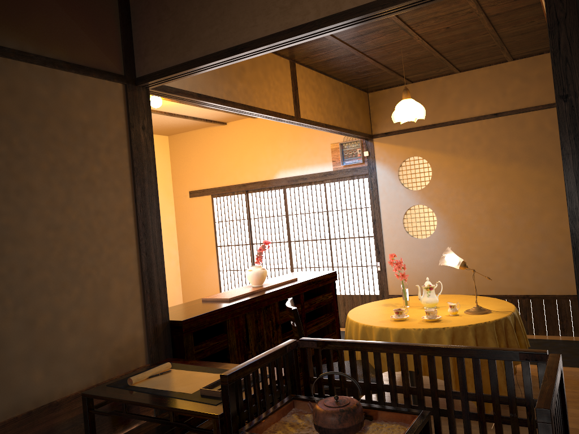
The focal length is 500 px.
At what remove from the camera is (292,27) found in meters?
2.51

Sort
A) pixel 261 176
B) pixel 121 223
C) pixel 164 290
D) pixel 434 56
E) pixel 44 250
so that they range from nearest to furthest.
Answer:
pixel 44 250 → pixel 121 223 → pixel 164 290 → pixel 434 56 → pixel 261 176

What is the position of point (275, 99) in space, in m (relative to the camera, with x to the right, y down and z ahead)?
(-0.12, -0.92, 4.49)

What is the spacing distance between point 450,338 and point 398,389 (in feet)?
4.32

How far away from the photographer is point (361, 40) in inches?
175

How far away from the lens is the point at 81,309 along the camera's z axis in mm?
2639

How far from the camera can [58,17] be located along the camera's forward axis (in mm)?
2692

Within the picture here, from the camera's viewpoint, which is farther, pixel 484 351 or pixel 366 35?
pixel 366 35

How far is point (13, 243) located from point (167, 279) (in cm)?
572

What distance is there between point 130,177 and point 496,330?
2660 mm

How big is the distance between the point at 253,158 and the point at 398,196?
2.28 meters

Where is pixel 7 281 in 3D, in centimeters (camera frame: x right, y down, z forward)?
(-131, 37, 233)

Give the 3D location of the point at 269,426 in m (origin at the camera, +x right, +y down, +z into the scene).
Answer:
(-0.08, 0.92, 2.06)

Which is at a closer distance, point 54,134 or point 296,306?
point 54,134

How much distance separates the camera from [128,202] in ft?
9.77

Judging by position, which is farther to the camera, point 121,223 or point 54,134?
point 121,223

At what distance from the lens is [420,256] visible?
20.1ft

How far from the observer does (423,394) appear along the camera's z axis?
2.18m

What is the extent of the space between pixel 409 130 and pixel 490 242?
164 cm

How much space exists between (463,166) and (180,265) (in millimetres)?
4707

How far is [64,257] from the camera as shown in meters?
2.59

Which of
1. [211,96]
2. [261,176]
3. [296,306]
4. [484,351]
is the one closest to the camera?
[484,351]

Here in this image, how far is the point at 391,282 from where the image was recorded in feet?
20.8
